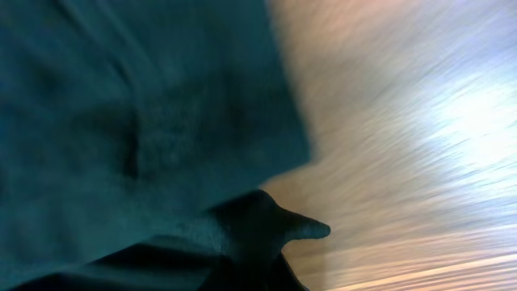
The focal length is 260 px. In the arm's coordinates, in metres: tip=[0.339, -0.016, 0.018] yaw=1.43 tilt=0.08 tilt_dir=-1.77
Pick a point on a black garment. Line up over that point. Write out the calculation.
Black garment: at (151, 126)
Going straight down, the gripper lands at: (261, 188)
Error right in the picture ~ -0.052 m
Error up in the picture ~ 0.029 m
Picture right, in the arm's axes = (cos(yaw), sin(yaw)) = (cos(1.43), sin(1.43)) = (0.140, 0.990)
Picture up, in the arm's axes = (-sin(yaw), cos(yaw)) = (-0.990, 0.140)
Move = error right * picture right + error up * picture up = -0.052 * (0.140, 0.990) + 0.029 * (-0.990, 0.140) = (-0.036, -0.047) m
Target = tip + move = (0.339, -0.016) + (-0.036, -0.047) = (0.303, -0.063) m
Distance to move = sqrt((-0.036)**2 + (-0.047)**2) = 0.059 m
Lined up already (within 0.02 m)? 0.059 >= 0.02, so no
